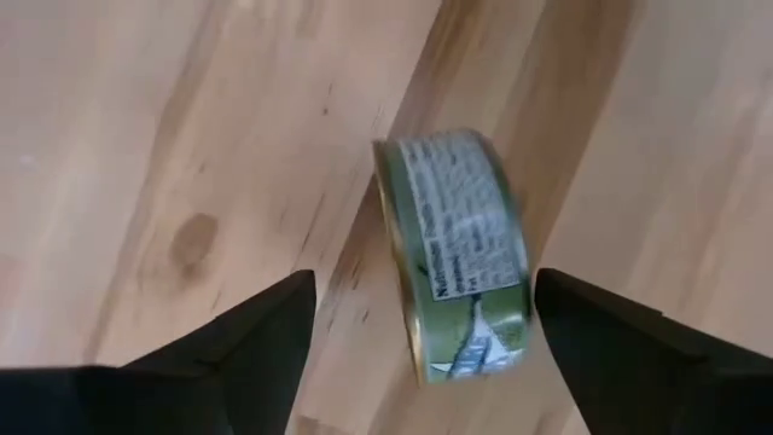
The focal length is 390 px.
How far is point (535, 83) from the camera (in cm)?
17.9
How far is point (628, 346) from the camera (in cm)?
7.0
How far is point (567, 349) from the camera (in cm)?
9.0
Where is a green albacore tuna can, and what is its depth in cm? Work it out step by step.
Pixel: (447, 199)
Edge pixels: (435, 134), (482, 373)
Apparent size = √((482 - 435)² + (373 - 134)²) = 244 px
True size ≈ 6.9 cm
Depth = focal length · true size / apparent size = 390 · 6.9 / 244 = 11.0 cm
